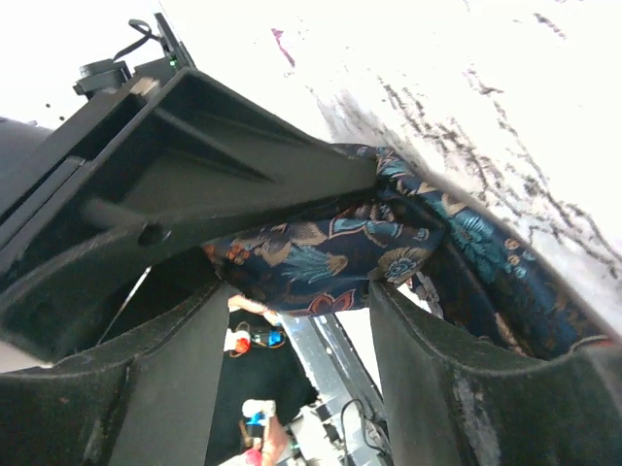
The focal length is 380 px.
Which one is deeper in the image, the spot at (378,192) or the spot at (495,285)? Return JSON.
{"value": "spot at (378,192)"}
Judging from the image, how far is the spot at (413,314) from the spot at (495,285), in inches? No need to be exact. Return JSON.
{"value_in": 1}
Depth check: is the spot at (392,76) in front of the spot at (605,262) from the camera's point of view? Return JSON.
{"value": false}
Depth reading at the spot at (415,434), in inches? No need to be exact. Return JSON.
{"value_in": 3}
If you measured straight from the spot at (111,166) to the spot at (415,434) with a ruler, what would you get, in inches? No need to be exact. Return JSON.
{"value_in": 4}
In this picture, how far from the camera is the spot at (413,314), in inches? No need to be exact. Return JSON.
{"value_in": 4}
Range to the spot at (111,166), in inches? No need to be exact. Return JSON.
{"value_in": 5}
